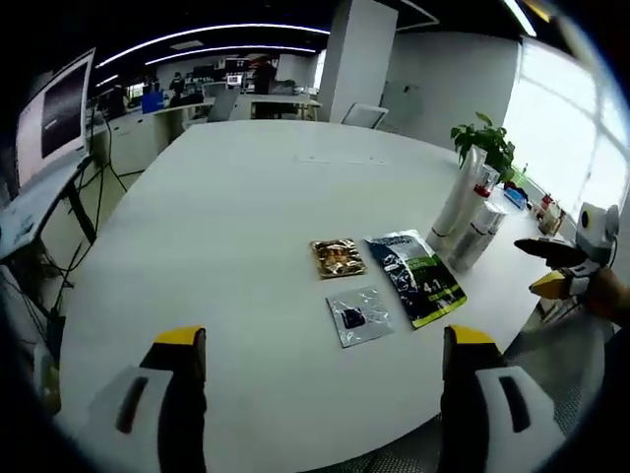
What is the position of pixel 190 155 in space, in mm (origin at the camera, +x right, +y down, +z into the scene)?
(-377, -237, 491)

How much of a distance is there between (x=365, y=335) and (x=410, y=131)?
133.22 inches

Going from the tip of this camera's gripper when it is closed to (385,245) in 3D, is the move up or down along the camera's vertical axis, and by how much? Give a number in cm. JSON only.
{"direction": "up", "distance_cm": 3.6}

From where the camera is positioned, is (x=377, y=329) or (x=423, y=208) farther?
(x=423, y=208)

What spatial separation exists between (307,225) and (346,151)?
0.432 m

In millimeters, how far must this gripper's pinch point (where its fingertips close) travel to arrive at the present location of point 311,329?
85

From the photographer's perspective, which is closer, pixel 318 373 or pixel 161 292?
pixel 318 373

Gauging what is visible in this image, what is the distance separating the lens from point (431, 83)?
2.079m

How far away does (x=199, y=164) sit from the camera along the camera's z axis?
44.9 cm

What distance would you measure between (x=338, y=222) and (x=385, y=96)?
12.456 feet

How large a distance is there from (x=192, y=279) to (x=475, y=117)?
296.3cm

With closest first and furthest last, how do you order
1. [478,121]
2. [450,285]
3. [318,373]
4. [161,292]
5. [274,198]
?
[318,373]
[161,292]
[450,285]
[274,198]
[478,121]

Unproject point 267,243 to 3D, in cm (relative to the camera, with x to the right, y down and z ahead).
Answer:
(-7.1, 1.1, 27.9)

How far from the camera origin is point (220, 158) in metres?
0.486

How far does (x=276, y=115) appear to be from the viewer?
2.827 meters

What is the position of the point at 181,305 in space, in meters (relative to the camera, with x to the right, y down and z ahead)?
(-0.153, 0.078, 0.185)

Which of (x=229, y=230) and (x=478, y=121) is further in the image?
(x=478, y=121)

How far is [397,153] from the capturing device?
2.508 feet

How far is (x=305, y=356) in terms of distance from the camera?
0.174m

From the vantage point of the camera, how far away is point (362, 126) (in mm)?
1283

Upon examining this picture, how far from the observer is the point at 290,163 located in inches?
19.65

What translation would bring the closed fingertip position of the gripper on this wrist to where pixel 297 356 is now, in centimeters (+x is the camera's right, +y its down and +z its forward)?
(-1.8, 6.3, 4.9)

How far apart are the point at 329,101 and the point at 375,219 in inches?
107.89

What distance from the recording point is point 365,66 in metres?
2.074

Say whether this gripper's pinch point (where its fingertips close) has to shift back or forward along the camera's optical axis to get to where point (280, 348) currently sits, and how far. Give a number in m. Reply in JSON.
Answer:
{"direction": "forward", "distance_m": 0.052}

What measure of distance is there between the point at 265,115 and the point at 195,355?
11.018ft

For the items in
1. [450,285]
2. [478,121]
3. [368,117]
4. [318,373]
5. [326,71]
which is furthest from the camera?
[326,71]
